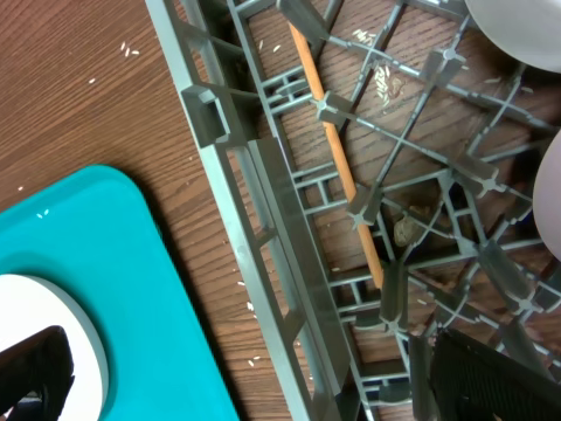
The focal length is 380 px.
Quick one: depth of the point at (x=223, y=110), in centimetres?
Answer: approximately 20.0 centimetres
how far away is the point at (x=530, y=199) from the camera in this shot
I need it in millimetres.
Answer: approximately 224 millimetres
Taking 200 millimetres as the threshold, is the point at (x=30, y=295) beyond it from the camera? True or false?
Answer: true
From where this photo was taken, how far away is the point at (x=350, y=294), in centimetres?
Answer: approximately 26.4 centimetres
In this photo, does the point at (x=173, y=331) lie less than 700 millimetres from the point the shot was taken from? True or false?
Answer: true
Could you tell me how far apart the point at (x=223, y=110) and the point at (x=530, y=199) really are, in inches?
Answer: approximately 7.0 inches
